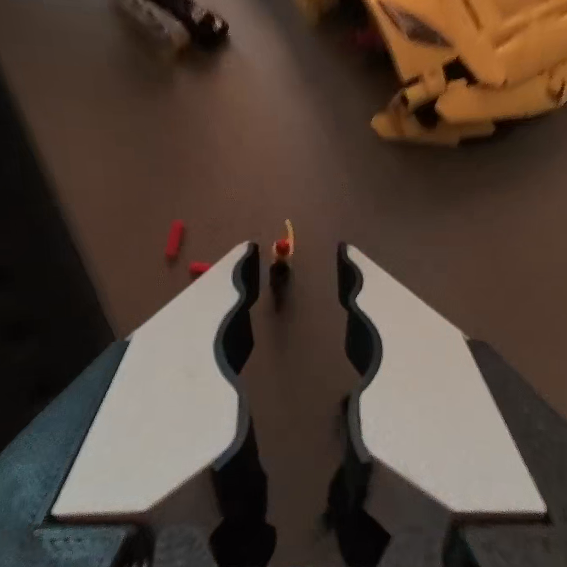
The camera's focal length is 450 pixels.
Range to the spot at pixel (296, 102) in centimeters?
20.5
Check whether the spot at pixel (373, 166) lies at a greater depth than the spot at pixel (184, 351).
yes
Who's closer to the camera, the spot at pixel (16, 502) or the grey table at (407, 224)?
spot at pixel (16, 502)
